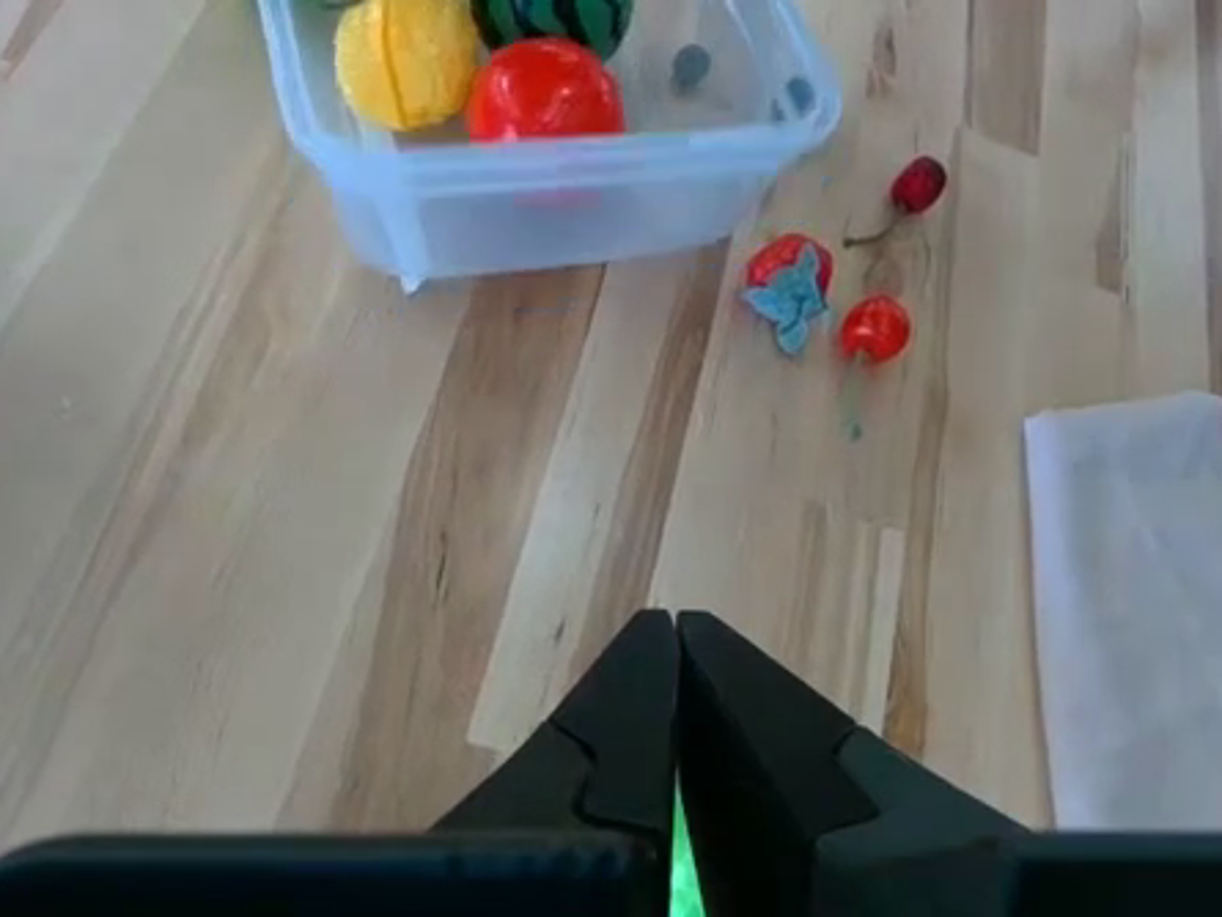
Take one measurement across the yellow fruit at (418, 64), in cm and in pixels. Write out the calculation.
True size ≈ 4.7 cm
Edge pixels: (336, 64), (473, 64)
Size in the image = 473 - 336 = 137 px
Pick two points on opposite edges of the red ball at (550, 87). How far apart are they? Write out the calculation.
True size ≈ 4.9 cm
Edge pixels: (474, 93), (616, 83)
Size in the image = √((616 - 474)² + (93 - 83)²) = 142 px
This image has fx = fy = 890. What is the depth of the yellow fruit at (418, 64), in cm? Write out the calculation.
Distance = focal length × true size / size in the image = 890 × 4.7 / 137 = 30.5 cm
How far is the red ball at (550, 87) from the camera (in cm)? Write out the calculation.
Distance = focal length × true size / size in the image = 890 × 4.9 / 142 = 30.7 cm
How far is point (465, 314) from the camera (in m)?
0.31
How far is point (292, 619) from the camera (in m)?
0.26
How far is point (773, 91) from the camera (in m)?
0.30
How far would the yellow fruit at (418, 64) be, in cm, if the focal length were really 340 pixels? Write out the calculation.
Distance = focal length × true size / size in the image = 340 × 4.7 / 137 = 11.7 cm
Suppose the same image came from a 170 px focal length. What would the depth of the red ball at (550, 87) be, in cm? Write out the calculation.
Distance = focal length × true size / size in the image = 170 × 4.9 / 142 = 5.9 cm
